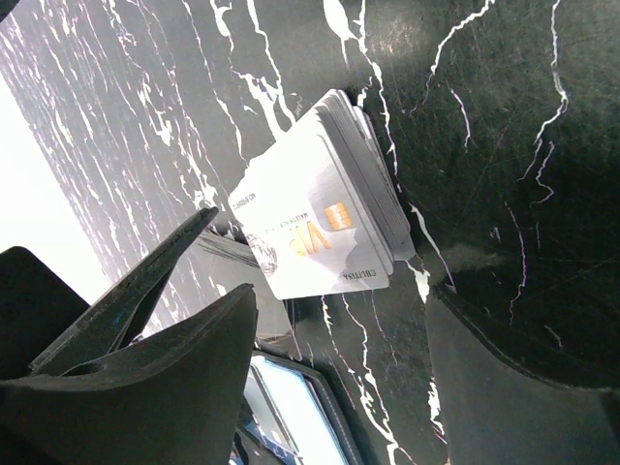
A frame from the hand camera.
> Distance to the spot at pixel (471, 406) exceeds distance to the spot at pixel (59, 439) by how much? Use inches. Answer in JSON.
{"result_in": 1.5}
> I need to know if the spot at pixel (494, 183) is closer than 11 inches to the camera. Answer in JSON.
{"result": true}
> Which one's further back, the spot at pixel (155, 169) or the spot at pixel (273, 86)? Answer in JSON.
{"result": "spot at pixel (155, 169)"}
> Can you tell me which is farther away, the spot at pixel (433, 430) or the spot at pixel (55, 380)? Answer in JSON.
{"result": "spot at pixel (433, 430)"}
